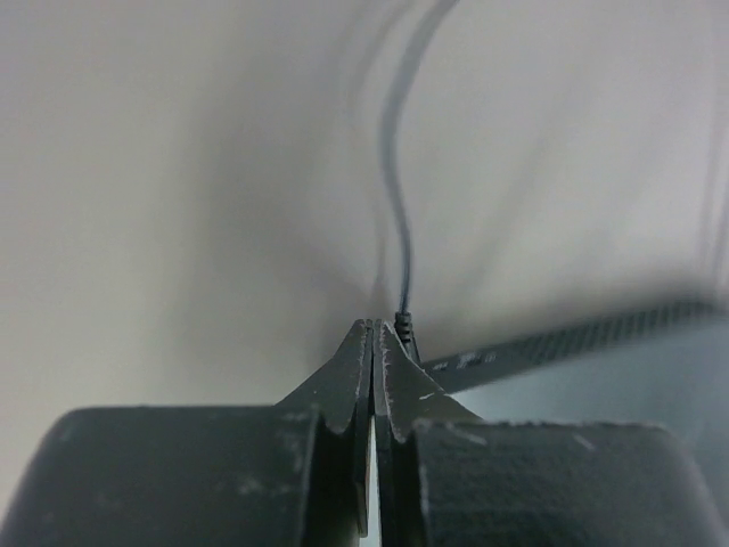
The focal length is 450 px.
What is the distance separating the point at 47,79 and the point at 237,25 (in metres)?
0.06

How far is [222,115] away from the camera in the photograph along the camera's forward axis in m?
0.13

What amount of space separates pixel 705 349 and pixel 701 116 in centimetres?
9.4

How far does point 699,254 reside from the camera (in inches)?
7.00

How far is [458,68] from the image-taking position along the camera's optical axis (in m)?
0.14

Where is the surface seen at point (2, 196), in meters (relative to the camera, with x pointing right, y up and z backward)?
(-0.106, 0.022, -0.127)

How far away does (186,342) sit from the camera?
14.6 cm

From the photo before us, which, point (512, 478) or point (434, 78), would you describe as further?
point (434, 78)

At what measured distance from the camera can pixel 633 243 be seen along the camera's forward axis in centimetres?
17.1

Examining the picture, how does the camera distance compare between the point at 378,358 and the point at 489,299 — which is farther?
the point at 489,299

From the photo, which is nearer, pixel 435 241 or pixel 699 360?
pixel 435 241

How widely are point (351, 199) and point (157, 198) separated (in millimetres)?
60

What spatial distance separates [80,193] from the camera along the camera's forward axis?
0.13 metres

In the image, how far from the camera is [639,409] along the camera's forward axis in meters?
0.18

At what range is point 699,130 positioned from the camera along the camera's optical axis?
165mm

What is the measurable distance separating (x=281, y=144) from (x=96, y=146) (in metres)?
0.05

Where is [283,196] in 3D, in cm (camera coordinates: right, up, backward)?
(-2.8, 2.5, -14.2)

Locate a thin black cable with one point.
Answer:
(395, 205)
